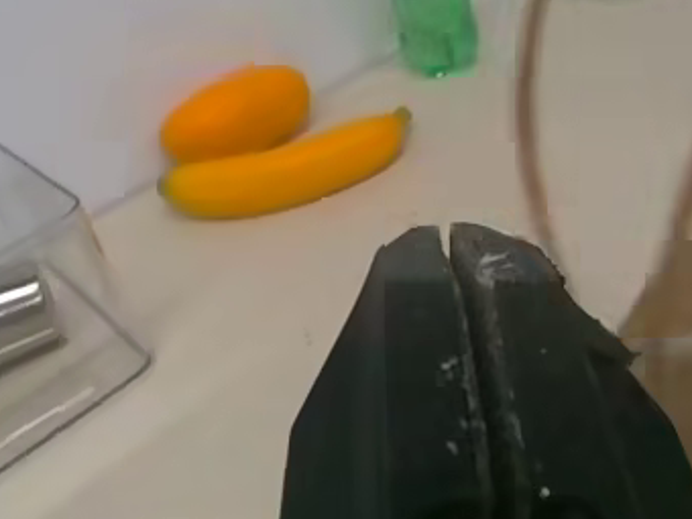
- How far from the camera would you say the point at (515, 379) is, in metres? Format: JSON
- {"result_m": 0.066}
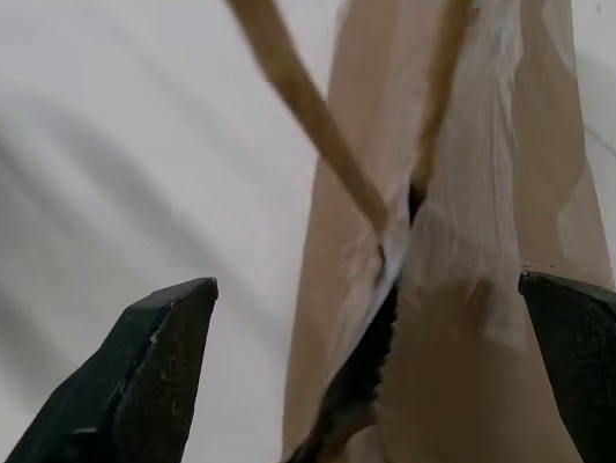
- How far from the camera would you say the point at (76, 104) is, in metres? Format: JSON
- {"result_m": 0.242}
